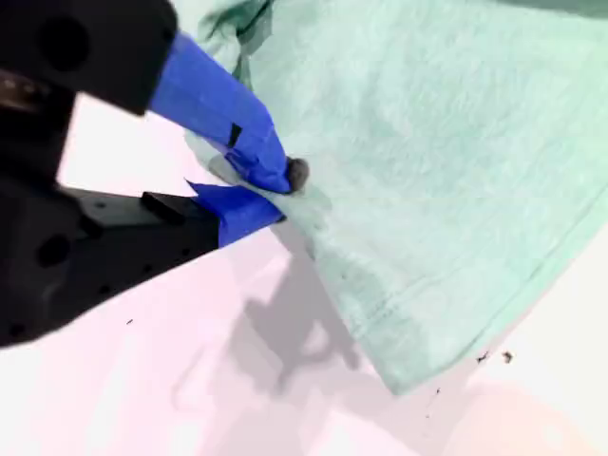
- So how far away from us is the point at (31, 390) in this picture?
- 8.7in
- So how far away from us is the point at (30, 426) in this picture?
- 8.5in
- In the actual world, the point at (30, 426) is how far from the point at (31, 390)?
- 0.8in
